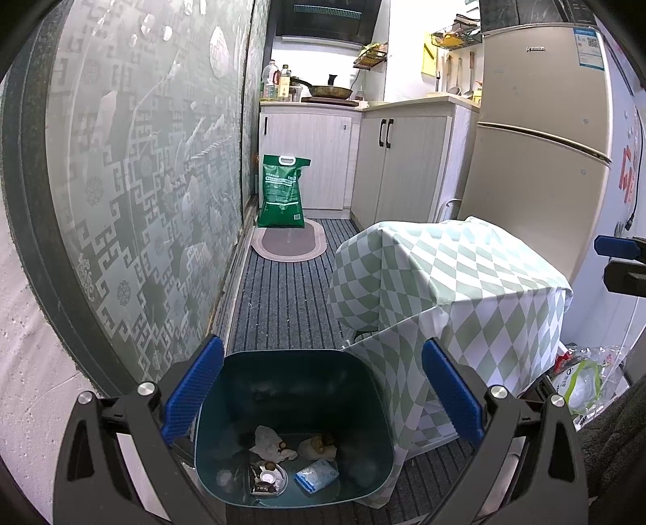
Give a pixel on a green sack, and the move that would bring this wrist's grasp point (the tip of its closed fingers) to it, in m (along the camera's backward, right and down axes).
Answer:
[282,191], offset (-1.197, -0.214, -0.463)

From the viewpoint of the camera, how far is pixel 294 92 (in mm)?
1238

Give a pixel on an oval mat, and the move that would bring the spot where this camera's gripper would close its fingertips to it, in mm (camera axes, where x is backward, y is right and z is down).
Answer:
(288, 242), offset (-1114, -163, -168)

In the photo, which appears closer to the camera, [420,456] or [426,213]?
[420,456]

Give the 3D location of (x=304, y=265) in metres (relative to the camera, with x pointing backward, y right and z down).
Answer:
(-1.073, -0.072, -0.011)

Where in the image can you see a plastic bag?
[582,380]

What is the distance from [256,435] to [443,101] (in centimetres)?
95.8

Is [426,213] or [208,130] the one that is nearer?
[208,130]

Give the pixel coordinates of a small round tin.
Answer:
(268,481)

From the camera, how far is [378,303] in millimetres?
390

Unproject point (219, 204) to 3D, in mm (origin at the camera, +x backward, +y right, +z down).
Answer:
(-639, -284, -179)

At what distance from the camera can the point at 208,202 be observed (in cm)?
53.7

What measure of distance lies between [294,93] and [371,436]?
1.627 m

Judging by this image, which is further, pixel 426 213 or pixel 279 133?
pixel 279 133

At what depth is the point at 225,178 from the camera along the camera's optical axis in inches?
27.09

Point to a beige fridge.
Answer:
(537,160)

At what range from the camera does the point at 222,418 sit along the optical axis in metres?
0.302

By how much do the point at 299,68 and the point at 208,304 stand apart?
1.754 meters

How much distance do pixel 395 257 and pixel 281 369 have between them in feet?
0.762

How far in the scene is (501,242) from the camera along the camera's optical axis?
34.4 centimetres

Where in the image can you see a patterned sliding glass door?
(140,181)

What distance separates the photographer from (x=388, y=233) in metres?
0.303

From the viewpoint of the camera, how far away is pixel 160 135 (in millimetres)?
259
